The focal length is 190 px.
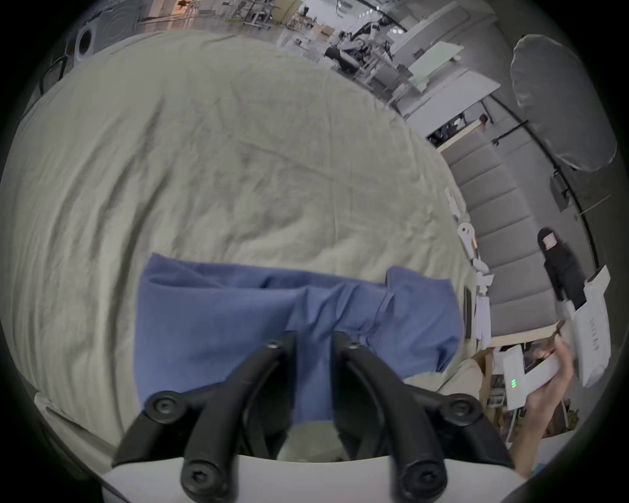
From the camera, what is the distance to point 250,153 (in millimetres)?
194

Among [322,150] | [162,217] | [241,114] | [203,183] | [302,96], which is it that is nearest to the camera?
[162,217]

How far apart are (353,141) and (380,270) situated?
0.858ft

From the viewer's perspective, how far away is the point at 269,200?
0.189 metres

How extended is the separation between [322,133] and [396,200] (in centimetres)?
18.8

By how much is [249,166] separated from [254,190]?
34 mm

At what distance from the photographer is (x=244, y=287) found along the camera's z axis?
15.2cm

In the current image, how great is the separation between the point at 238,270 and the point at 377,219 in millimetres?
216

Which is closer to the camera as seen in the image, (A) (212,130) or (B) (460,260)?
(A) (212,130)

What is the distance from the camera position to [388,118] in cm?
55.5

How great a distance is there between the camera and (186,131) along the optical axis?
156mm

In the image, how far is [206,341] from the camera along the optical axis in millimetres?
115

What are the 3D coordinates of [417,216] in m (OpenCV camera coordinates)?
(0.224, -0.078, 0.364)

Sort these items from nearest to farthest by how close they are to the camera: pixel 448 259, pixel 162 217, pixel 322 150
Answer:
pixel 162 217, pixel 322 150, pixel 448 259

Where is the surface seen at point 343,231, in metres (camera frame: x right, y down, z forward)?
(0.036, -0.026, 0.230)

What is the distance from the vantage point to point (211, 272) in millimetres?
143

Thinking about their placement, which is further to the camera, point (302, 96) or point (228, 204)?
point (302, 96)

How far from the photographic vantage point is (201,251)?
0.143 meters

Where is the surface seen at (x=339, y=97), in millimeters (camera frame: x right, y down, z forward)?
(70, -442, 407)

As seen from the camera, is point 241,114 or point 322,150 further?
point 322,150

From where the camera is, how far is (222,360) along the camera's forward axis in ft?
0.389

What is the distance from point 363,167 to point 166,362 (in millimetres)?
380

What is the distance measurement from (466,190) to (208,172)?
3.669 ft
